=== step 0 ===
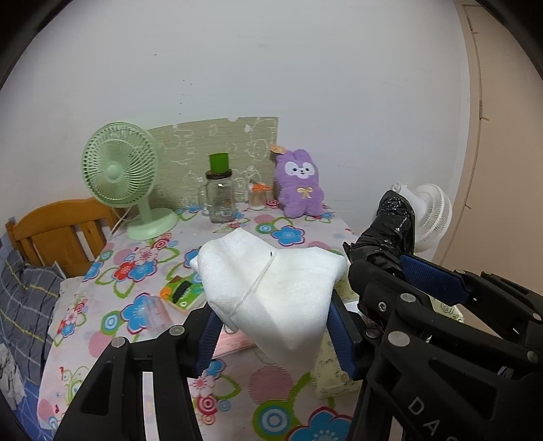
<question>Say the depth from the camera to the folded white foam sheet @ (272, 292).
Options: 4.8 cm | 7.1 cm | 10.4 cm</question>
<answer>10.4 cm</answer>
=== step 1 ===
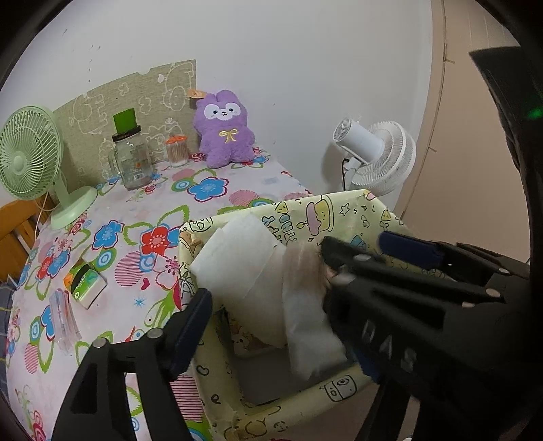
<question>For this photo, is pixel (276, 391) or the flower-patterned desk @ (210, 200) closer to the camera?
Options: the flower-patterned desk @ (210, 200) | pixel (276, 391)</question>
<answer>pixel (276, 391)</answer>
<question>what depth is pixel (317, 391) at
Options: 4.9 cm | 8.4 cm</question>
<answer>8.4 cm</answer>
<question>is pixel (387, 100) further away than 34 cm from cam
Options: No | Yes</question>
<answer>Yes</answer>
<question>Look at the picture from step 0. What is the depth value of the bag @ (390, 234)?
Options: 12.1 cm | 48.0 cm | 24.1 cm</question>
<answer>12.1 cm</answer>
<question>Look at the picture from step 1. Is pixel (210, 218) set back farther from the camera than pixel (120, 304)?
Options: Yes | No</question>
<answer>No</answer>
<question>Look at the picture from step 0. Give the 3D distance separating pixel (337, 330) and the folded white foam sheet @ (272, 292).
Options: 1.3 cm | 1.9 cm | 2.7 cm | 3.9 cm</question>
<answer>3.9 cm</answer>
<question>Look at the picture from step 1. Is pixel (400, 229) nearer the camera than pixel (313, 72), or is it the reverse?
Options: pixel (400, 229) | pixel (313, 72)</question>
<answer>pixel (400, 229)</answer>
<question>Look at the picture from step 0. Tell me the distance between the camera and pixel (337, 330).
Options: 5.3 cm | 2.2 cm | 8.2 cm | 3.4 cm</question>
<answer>8.2 cm</answer>
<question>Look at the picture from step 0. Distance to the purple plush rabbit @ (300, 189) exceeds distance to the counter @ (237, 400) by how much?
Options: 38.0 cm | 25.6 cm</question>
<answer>38.0 cm</answer>
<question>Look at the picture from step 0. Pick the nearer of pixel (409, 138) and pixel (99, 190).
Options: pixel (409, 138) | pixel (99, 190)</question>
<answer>pixel (99, 190)</answer>
